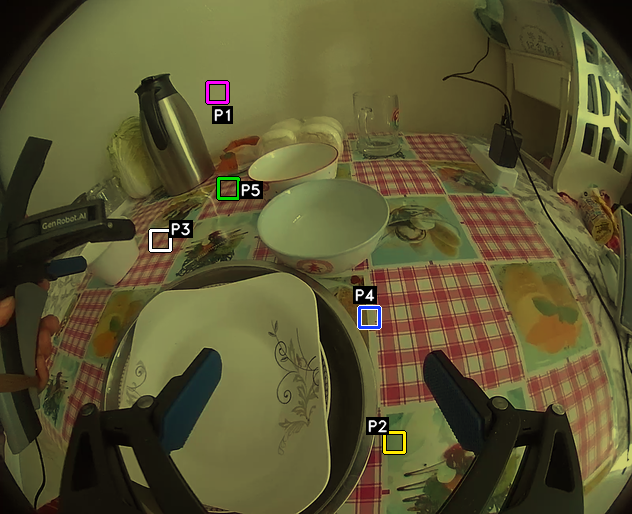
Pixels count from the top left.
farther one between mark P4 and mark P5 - mark P5
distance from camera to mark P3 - 327 millimeters
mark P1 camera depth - 434 millimeters
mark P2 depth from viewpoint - 128 millimeters
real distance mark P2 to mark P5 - 429 millimeters
